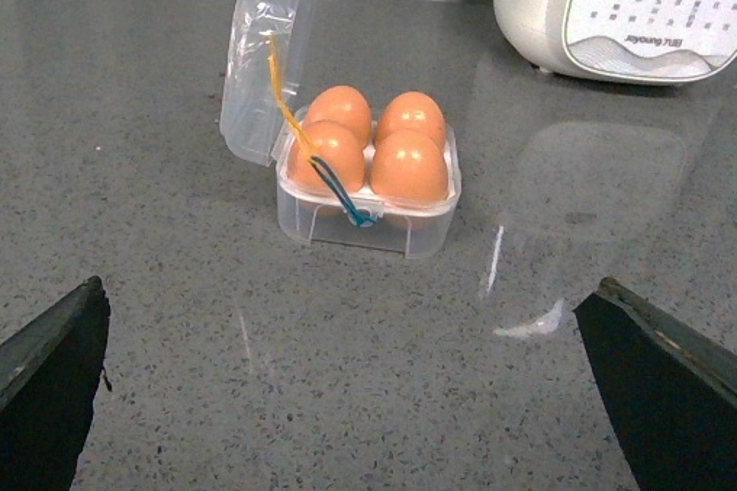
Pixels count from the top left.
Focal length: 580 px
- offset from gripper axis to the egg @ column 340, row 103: 1.9 cm right and 6.1 cm down.
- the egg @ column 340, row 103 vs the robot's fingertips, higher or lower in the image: Higher.
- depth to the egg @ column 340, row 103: 33.3 cm.
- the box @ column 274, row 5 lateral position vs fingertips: 1.6 cm left.
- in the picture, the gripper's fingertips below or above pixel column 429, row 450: Above.
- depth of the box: 25.9 cm.
